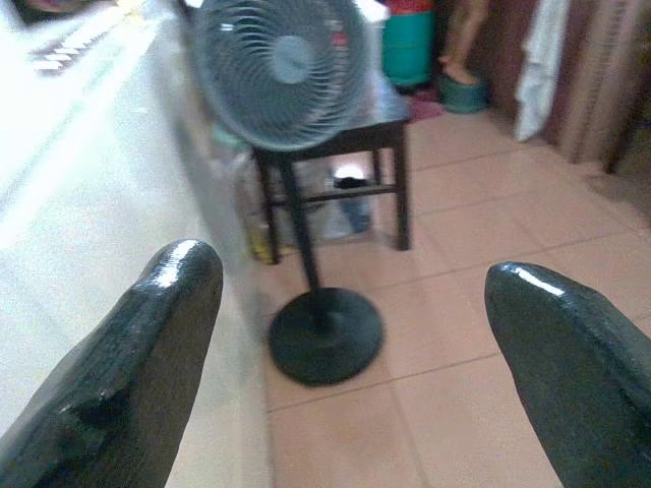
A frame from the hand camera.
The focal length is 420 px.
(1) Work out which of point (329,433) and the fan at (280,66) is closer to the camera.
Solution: the fan at (280,66)
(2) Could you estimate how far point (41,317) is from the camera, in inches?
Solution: 9.5 inches
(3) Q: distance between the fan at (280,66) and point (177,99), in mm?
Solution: 245 millimetres
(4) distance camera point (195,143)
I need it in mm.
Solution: 754 millimetres
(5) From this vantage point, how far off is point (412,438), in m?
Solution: 0.817 metres
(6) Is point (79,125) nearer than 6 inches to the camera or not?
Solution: no
